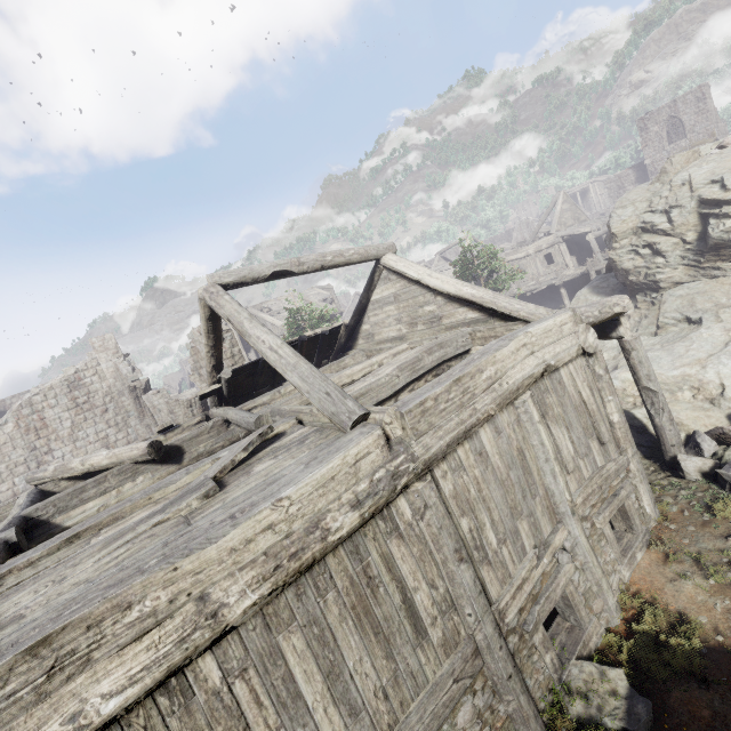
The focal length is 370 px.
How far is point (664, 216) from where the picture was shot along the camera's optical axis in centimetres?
1308

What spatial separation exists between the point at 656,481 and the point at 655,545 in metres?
2.11

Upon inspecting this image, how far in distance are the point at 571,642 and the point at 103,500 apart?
932 centimetres

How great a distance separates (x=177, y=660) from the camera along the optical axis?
2.91 metres

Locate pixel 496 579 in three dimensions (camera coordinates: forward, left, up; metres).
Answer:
(4.96, -1.77, -2.90)

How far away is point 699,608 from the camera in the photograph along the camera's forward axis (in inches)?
233

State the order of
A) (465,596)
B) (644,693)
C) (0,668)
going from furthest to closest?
(644,693) → (465,596) → (0,668)

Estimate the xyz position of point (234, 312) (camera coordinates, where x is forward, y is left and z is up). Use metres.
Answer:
(6.89, 2.46, 1.00)

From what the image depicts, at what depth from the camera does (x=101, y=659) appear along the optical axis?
108 inches

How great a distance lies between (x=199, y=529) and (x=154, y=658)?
960 mm

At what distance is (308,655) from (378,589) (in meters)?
0.91

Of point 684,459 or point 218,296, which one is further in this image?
point 684,459

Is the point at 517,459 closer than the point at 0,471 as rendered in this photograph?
Yes

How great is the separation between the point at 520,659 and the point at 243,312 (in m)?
6.93

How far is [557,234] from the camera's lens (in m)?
28.3

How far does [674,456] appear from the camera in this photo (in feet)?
28.0

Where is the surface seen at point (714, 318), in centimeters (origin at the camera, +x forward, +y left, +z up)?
(1135, -1084, 147)

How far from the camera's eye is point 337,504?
3865 mm

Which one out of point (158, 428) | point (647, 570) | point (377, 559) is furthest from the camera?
point (158, 428)

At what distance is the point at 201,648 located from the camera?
303 centimetres

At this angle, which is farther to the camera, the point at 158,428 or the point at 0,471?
the point at 0,471

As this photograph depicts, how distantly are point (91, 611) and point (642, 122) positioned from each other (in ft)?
194

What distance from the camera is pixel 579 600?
19.1 feet
